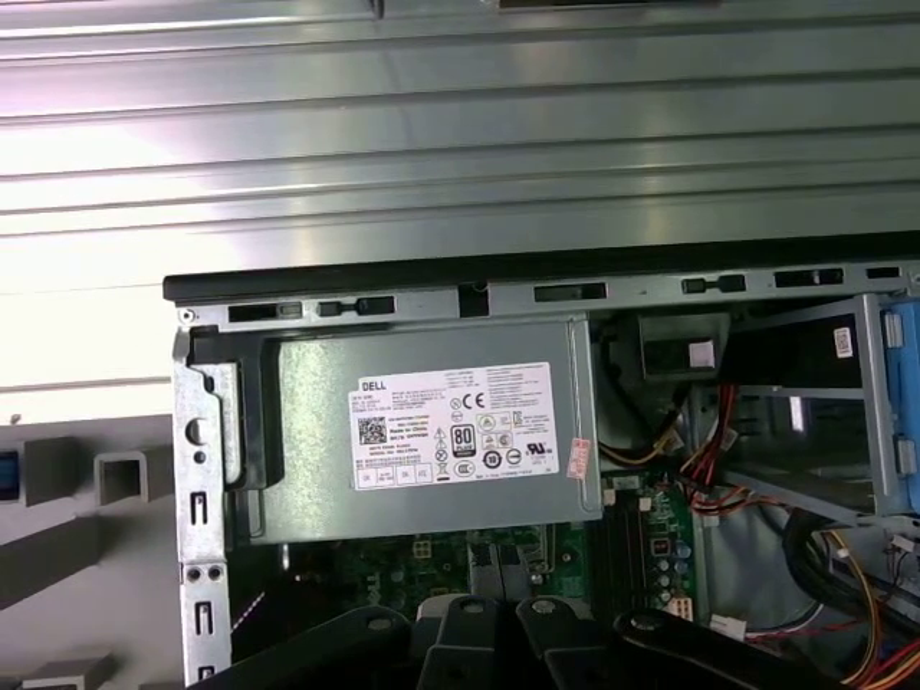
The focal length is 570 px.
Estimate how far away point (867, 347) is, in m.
0.22
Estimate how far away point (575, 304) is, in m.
0.21
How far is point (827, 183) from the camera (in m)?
0.38
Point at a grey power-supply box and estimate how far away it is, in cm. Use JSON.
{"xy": [420, 430], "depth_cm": 21.5}
